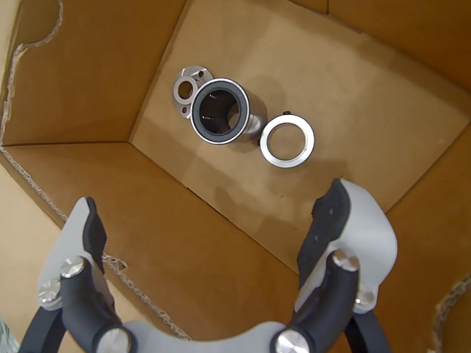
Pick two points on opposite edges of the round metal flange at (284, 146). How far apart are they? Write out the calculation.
Physical size ~ 5.1 cm
Edge pixels: (277, 166), (297, 116)
Apparent size = sqrt((297 - 277)**2 + (166 - 116)**2) = 54 px
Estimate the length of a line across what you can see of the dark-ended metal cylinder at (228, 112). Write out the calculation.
Physical size ~ 4.9 cm
Edge pixels: (213, 144), (241, 87)
Apparent size = sqrt((241 - 213)**2 + (144 - 87)**2) = 64 px
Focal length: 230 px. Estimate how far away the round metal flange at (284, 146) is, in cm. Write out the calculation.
Depth = focal length * physical size / apparent size = 230 * 5.1 / 54 = 21.7 cm
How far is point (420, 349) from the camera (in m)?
0.091
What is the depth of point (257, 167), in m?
0.250
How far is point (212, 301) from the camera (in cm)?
16.8
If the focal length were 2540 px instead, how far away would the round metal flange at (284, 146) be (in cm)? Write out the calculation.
Depth = focal length * physical size / apparent size = 2540 * 5.1 / 54 = 239.9 cm
